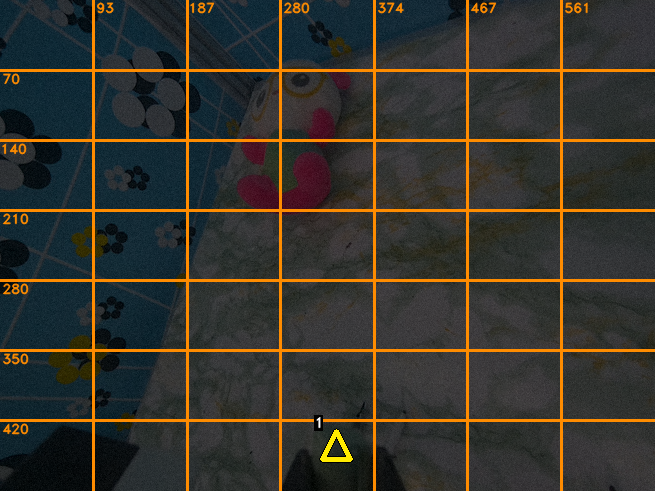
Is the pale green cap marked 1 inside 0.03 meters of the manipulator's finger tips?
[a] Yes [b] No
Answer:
a
